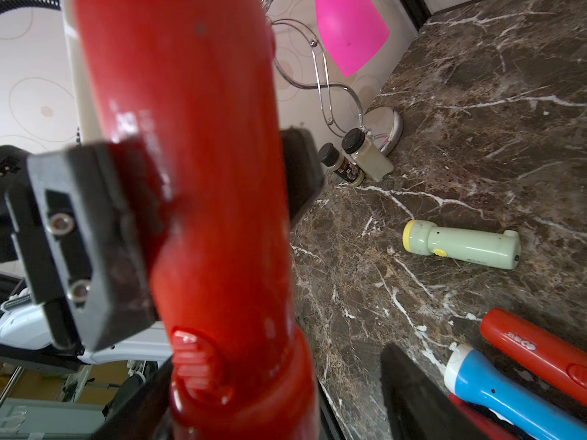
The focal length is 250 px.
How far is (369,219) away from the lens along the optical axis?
471 mm

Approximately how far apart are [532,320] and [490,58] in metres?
0.392

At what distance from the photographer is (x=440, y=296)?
33.2cm

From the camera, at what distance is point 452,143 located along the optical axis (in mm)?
408

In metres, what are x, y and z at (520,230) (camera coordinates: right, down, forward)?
(0.266, 0.012, 0.297)

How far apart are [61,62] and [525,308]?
76.5 centimetres

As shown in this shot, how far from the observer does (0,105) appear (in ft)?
1.380

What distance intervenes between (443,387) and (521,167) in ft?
0.891

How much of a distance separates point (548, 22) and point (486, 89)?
10.6 cm

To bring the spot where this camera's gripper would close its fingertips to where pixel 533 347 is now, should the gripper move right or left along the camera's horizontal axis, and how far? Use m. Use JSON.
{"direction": "right", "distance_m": 0.219}

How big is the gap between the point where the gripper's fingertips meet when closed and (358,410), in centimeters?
33.4

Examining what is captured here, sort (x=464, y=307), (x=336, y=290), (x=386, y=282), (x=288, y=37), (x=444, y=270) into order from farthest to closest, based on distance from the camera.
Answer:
(x=288, y=37)
(x=336, y=290)
(x=386, y=282)
(x=444, y=270)
(x=464, y=307)

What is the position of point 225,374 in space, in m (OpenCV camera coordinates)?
(-0.017, 0.036, 0.061)

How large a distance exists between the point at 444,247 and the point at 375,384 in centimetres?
19.8

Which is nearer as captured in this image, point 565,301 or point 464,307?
point 565,301

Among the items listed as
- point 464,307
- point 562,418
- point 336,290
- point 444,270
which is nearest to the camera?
point 562,418

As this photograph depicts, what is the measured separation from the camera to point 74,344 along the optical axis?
3.51 inches

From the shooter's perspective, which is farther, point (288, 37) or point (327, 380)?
point (288, 37)

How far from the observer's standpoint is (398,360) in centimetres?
8.4

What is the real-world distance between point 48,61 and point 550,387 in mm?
807

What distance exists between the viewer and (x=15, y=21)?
15.31 inches

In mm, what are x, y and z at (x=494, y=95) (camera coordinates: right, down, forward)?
(310, -180, 388)

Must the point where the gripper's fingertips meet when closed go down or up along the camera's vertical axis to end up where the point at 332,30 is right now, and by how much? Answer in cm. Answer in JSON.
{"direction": "up", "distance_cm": 29.5}

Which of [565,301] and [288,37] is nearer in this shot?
[565,301]

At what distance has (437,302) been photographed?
0.331m

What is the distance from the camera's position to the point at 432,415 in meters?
0.065

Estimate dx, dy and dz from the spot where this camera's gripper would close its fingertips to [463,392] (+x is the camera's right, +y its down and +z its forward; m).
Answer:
(0.172, 0.110, 0.156)
